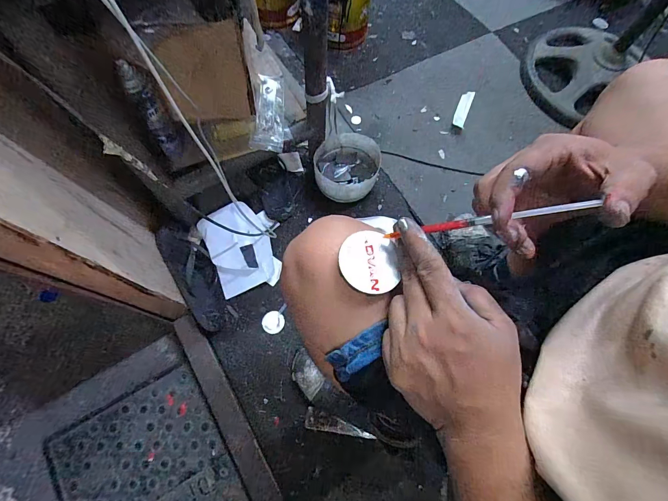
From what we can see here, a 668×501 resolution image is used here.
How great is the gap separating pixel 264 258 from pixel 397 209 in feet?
1.125

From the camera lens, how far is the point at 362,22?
0.971 metres

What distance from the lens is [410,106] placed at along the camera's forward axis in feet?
3.069

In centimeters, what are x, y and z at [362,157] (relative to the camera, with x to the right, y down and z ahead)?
(7.3, -23.4, 82.8)

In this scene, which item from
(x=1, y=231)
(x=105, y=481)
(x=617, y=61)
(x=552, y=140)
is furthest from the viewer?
(x=617, y=61)

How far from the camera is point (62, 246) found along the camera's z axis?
0.347m

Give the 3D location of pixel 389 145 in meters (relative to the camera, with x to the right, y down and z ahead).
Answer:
(0.151, -0.284, 0.886)

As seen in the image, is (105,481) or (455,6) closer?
(105,481)

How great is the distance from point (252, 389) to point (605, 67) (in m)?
1.245

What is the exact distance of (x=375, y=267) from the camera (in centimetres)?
28.1

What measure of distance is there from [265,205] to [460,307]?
627 mm

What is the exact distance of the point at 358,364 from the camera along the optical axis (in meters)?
0.281

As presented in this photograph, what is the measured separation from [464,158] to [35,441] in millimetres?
1138

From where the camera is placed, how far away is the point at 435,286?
0.243 m

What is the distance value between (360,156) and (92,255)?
61.2 cm

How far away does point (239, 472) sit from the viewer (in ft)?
1.992

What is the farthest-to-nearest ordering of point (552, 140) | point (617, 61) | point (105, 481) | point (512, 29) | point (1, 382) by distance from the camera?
point (512, 29) → point (617, 61) → point (1, 382) → point (105, 481) → point (552, 140)

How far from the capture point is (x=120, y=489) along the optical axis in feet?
1.945

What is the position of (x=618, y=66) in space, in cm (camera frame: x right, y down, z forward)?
(79.5, -51.4, 91.3)

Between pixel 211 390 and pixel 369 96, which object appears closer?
pixel 211 390

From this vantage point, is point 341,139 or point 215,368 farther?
point 341,139

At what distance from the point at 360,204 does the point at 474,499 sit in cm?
64.9

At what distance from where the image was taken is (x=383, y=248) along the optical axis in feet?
0.943
